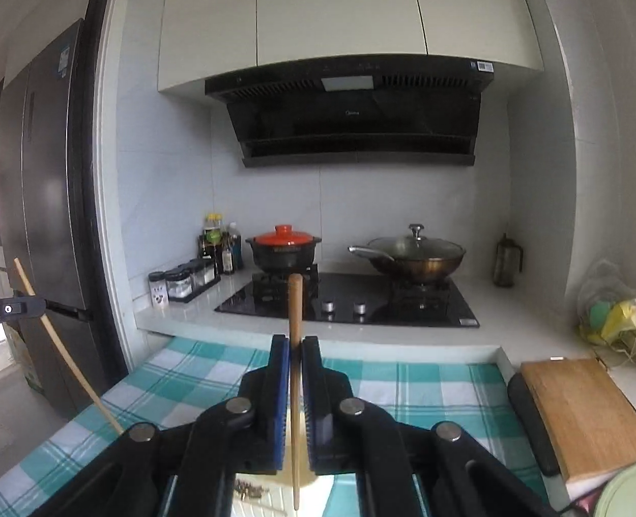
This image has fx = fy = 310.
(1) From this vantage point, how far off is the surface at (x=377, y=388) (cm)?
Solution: The depth is 61.4 cm.
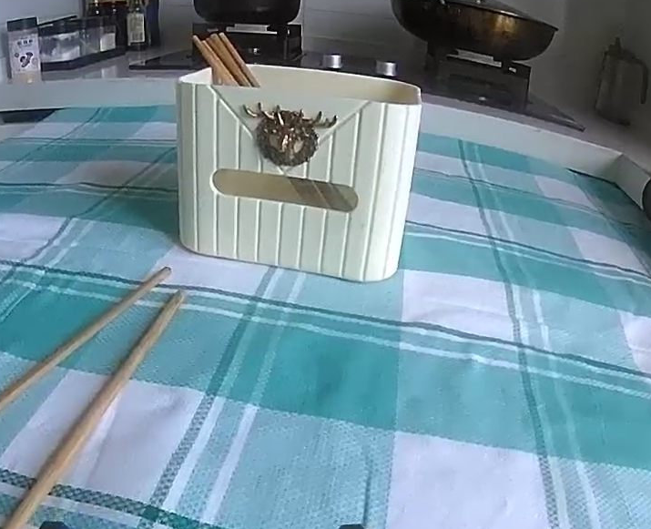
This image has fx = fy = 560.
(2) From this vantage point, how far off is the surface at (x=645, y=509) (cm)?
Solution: The depth is 22.9 cm.
